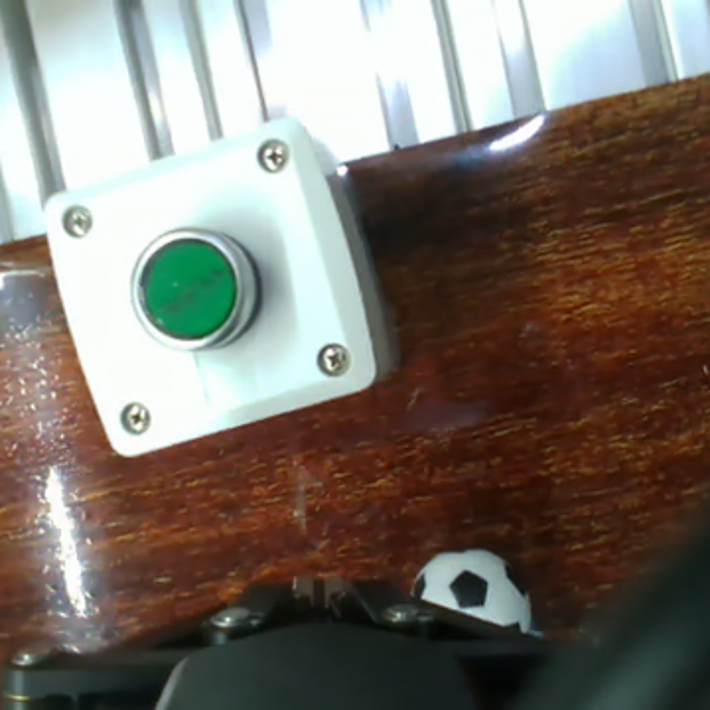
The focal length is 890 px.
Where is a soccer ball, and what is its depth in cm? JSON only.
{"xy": [468, 582], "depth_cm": 25.5}
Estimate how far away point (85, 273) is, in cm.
22.5
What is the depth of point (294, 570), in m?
0.296
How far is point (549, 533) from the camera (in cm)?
28.2
